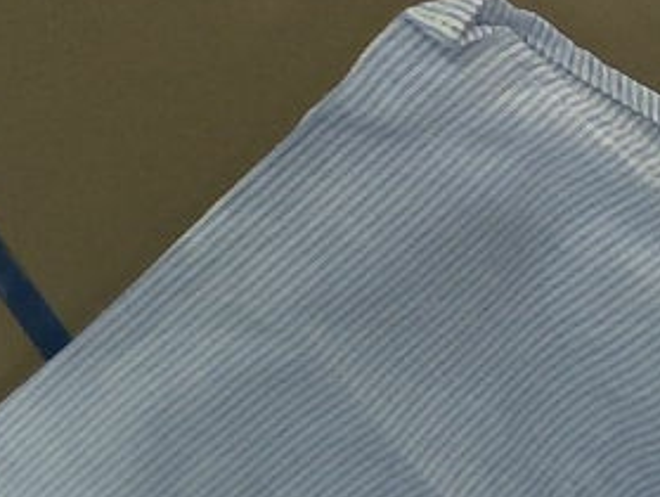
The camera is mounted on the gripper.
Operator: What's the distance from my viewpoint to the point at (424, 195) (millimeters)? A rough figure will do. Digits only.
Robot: 259
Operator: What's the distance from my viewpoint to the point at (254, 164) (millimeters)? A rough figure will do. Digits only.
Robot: 287
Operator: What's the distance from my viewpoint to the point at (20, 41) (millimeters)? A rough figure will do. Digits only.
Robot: 293
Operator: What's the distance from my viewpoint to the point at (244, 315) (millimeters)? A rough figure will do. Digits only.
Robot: 283
